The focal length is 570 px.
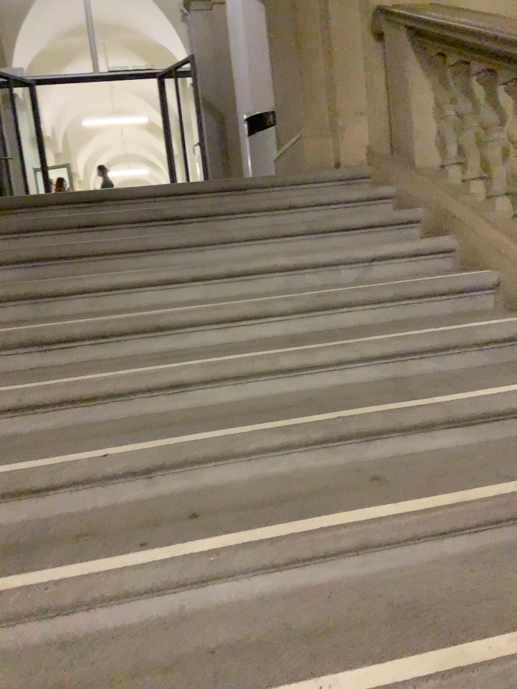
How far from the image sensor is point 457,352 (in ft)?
6.69

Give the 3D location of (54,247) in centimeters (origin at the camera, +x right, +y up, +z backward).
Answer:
(-96, 42, -271)

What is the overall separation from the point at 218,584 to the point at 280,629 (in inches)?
7.4

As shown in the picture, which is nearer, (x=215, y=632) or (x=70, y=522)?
(x=215, y=632)

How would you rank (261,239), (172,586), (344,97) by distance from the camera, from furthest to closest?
(344,97) > (261,239) > (172,586)

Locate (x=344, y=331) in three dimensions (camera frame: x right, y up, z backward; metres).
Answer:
(0.33, 0.02, -2.14)

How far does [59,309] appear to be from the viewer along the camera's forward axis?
2.27 m

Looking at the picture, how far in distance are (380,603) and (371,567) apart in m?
0.11

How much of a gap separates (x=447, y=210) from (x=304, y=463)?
1637 mm

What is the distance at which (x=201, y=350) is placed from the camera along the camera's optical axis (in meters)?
2.06

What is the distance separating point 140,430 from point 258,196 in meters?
1.89

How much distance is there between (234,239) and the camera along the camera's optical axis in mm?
2736

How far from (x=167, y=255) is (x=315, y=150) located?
5.15 ft

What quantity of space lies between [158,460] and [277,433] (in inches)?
13.5

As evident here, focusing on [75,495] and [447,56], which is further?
[447,56]

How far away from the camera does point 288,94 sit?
3.75m

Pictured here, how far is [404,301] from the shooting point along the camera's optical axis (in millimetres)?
2338

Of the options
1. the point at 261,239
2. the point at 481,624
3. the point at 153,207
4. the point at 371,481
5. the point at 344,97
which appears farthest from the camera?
the point at 344,97

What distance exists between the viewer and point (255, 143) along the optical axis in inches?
190

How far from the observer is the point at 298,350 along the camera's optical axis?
78.7 inches

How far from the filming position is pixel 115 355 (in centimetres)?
203

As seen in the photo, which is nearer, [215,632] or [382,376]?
[215,632]

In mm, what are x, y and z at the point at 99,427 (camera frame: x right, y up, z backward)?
(-478, -276, -1739)
